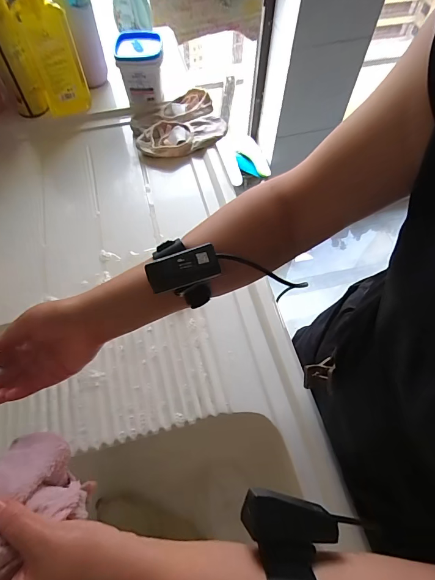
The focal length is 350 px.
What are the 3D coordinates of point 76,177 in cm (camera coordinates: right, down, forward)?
(-28.8, -22.6, 70.3)

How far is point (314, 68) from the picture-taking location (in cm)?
107.8

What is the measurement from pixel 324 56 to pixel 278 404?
105.4cm

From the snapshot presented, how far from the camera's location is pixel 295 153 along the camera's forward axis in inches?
52.96

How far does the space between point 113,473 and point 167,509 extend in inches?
4.61

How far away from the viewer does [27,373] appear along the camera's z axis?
1.273 ft

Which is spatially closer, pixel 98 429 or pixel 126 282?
pixel 126 282

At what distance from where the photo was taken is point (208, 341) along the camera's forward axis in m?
0.520

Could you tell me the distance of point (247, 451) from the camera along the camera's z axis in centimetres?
67.2

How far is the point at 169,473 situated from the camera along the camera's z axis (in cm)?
63.5

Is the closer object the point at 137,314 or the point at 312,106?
the point at 137,314

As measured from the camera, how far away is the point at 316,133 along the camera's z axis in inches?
51.50

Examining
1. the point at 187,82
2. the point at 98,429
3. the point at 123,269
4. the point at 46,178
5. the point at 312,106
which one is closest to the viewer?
the point at 98,429

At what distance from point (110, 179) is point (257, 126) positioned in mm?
963

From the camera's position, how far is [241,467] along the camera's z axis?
65.1 centimetres

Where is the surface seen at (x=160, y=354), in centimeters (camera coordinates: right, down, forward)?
(-8.5, 9.8, 51.2)

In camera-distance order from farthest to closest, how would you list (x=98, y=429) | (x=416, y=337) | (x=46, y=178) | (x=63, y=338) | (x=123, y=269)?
(x=46, y=178)
(x=123, y=269)
(x=98, y=429)
(x=63, y=338)
(x=416, y=337)

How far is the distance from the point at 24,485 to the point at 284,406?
0.316 m

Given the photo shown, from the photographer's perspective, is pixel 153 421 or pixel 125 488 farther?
pixel 125 488

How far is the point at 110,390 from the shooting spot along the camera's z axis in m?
0.486

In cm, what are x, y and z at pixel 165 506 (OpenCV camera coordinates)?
(-9.1, 37.6, 58.8)

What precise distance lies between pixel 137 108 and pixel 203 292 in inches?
21.00

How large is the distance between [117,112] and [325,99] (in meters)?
0.781
